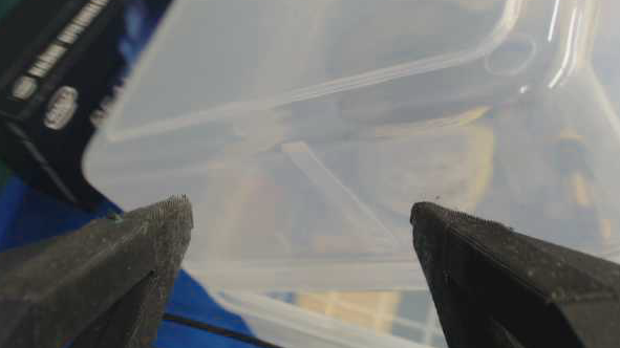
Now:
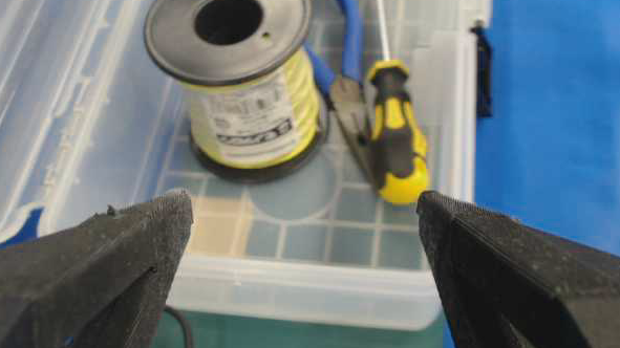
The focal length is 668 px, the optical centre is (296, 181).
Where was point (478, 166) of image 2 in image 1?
out of view
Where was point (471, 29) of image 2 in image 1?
out of view
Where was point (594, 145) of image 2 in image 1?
out of view
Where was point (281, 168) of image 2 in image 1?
hidden
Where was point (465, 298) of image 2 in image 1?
on the gripper
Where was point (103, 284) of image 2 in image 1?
on the gripper
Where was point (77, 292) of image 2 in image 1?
on the gripper
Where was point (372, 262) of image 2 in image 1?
out of view
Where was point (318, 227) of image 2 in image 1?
hidden
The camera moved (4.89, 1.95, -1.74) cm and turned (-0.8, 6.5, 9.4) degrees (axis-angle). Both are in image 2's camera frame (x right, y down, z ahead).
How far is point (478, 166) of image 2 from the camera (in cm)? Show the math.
Same point in image 1: out of view, so can't triangulate
Depth: about 37.7 cm
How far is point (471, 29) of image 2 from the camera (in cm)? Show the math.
Same point in image 1: out of view, so can't triangulate
Depth: about 33.4 cm
